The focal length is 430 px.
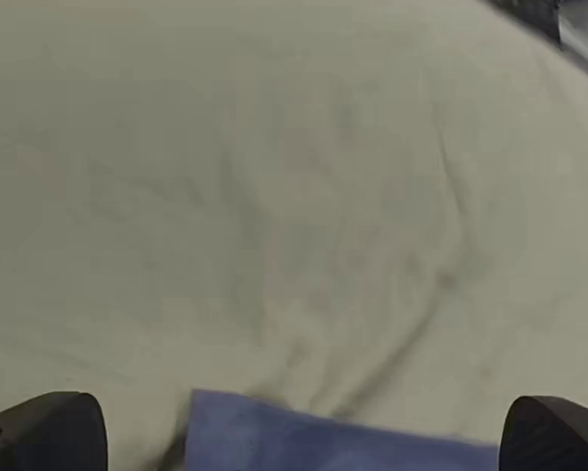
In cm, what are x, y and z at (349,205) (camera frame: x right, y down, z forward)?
(2.9, -1.5, 22.4)

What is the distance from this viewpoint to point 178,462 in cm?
12.5

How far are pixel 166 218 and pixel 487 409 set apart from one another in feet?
0.552

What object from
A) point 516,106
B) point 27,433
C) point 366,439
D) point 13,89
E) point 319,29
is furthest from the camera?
point 516,106

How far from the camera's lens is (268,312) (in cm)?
17.0

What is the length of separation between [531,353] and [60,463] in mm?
223

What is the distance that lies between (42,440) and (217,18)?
1.014 feet

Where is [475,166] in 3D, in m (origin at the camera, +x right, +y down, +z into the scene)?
(0.136, -0.051, 0.302)

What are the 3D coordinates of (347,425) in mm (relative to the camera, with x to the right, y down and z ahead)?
(19, 71, 150)

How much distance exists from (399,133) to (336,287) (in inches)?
5.73

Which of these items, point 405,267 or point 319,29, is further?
point 319,29

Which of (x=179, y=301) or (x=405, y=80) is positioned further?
(x=405, y=80)

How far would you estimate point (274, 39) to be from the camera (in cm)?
30.9

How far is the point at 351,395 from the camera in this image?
0.160m

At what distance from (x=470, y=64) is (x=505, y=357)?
1.242ft

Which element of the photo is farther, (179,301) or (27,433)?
(179,301)

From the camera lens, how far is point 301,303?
0.584ft

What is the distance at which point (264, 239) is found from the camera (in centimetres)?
19.1

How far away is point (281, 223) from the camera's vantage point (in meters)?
0.201

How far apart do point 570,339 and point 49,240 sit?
0.283 m

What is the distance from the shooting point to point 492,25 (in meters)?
0.645

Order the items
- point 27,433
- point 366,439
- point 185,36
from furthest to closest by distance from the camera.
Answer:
point 185,36 > point 366,439 > point 27,433

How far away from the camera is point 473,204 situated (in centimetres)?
27.0
